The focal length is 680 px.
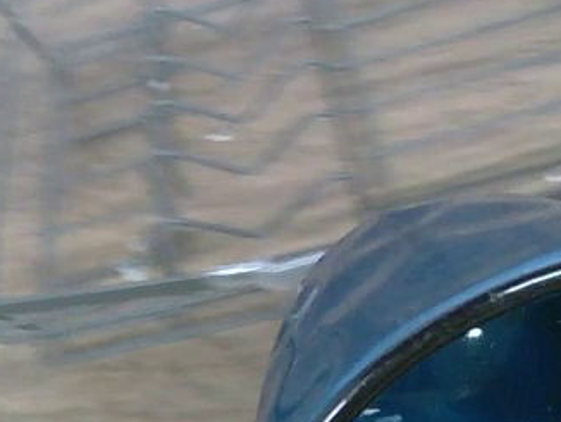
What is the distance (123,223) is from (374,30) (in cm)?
17.9

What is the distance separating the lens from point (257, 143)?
1.198ft

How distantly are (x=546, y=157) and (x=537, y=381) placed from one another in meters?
0.20

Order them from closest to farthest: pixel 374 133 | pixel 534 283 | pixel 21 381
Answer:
1. pixel 534 283
2. pixel 21 381
3. pixel 374 133

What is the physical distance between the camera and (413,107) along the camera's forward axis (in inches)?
14.03

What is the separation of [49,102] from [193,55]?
0.10 meters

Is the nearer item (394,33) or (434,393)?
(434,393)

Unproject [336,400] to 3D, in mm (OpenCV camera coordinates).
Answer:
(6, 21, 73)

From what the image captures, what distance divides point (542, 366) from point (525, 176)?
0.19m

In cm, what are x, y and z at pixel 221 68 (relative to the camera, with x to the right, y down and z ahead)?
(-3.5, -8.4, 40.1)

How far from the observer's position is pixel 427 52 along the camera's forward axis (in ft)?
1.23

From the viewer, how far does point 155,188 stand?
1.192 ft

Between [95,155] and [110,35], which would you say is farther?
[110,35]

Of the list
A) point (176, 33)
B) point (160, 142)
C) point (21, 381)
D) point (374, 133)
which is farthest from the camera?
point (176, 33)

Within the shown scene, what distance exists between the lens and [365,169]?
13.46 inches

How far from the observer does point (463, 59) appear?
0.37 meters

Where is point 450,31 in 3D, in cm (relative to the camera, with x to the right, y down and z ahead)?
(9.4, -9.9, 37.9)

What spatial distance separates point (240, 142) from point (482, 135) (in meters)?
0.13

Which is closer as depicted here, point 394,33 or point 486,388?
point 486,388

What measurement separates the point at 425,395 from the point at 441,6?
29.4cm

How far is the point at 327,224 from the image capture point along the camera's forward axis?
330 millimetres

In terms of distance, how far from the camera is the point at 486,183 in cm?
32.4

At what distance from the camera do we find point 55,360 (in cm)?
32.0
